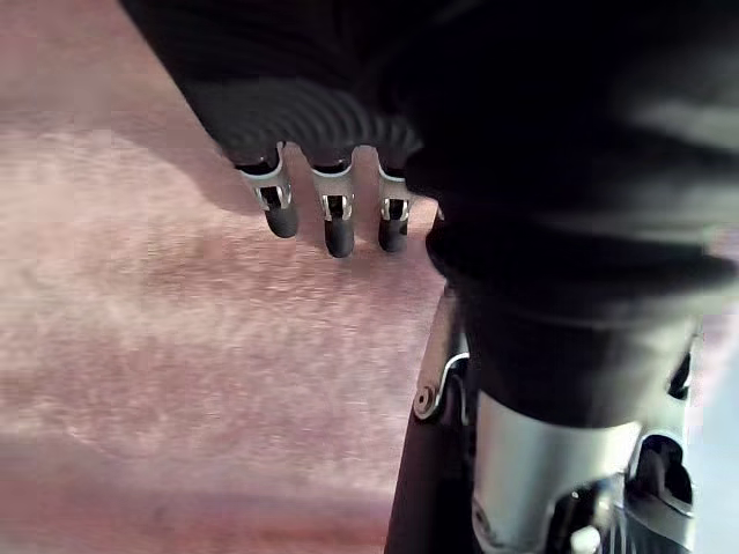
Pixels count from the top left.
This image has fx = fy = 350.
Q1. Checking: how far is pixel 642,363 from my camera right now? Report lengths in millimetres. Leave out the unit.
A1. 59

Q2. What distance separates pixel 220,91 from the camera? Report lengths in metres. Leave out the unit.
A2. 0.08

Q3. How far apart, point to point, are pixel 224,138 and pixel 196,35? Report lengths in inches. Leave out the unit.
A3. 1

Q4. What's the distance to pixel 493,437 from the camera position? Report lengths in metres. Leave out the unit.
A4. 0.08

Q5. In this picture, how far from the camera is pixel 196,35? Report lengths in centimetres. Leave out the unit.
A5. 6

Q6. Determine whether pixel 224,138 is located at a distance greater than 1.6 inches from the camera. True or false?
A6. true

